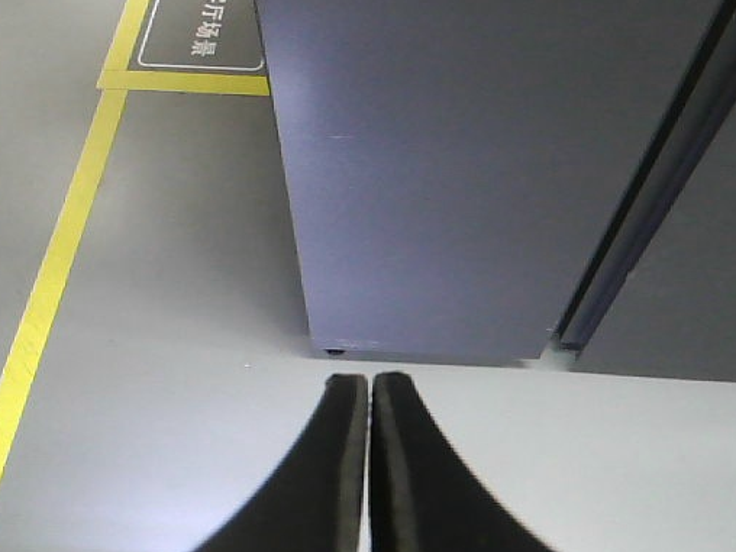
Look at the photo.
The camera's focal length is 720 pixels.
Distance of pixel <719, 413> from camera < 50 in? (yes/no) Yes.
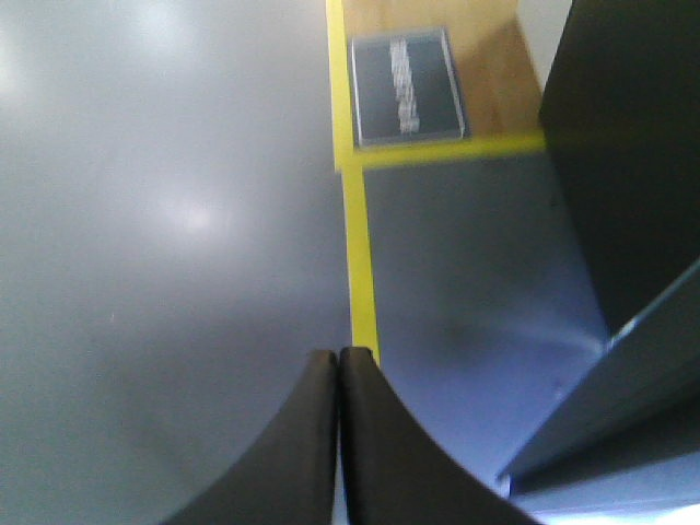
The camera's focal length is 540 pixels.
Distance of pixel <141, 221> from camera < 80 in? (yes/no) Yes.
